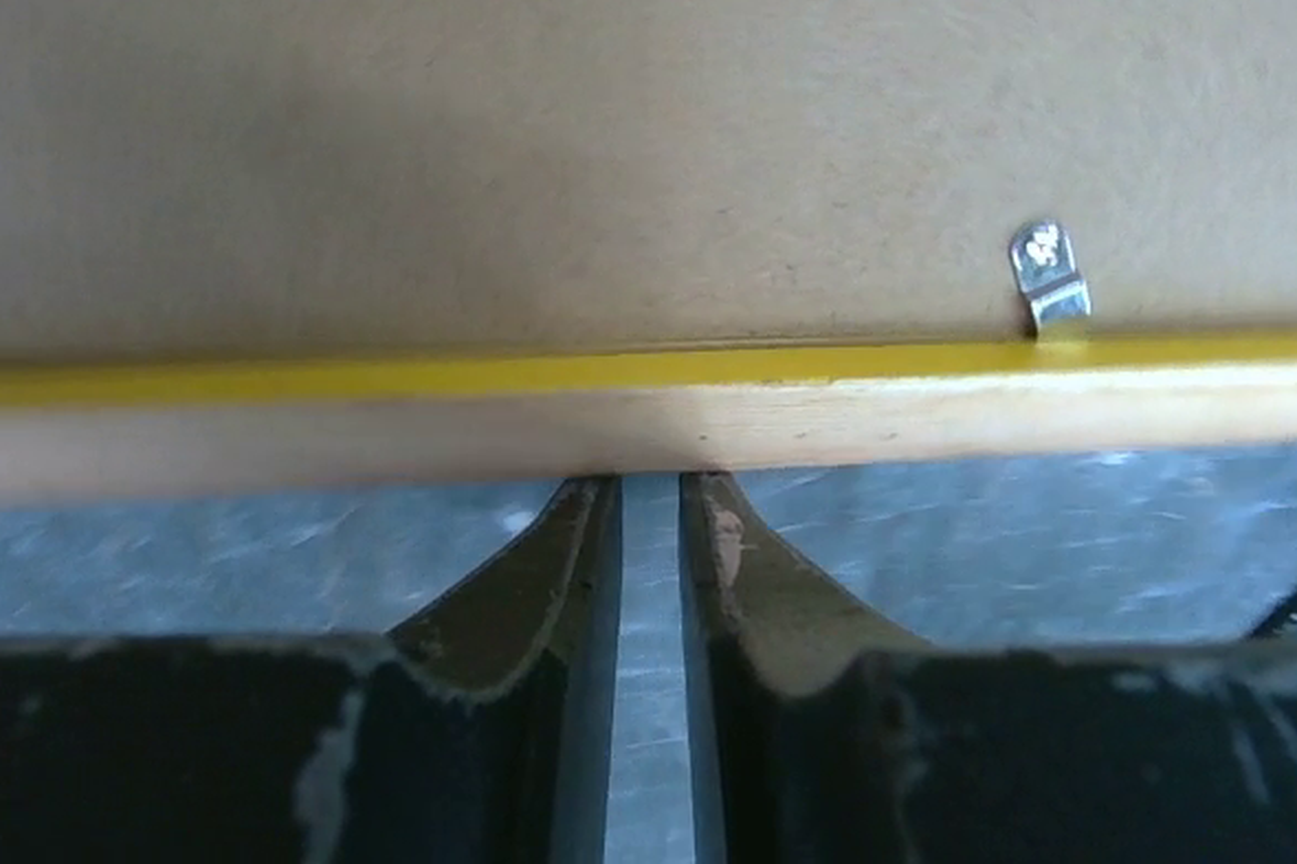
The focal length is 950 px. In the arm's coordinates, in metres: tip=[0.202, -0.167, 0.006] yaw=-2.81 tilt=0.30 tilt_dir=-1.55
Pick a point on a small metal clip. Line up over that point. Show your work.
Small metal clip: at (1054, 291)
Spot straight below the gripper: (646, 457)
Error right in the image ≈ 0.064 m
Error up in the image ≈ 0.022 m
Image right, in the arm's axes = (cos(yaw), sin(yaw)) = (cos(-2.81), sin(-2.81)) = (-0.946, -0.326)
Image up, in the arm's axes = (-sin(yaw), cos(yaw)) = (0.326, -0.946)
Move = error right * image right + error up * image up = 0.064 * (-0.946, -0.326) + 0.022 * (0.326, -0.946) = (-0.053, -0.042) m
Goal = tip + move = (0.202, -0.167) + (-0.053, -0.042) = (0.149, -0.209) m
Distance to move = sqrt((-0.053)^2 + (-0.042)^2) = 0.068 m
Already lined up (within 0.02 m)? 0.068 >= 0.02, so no
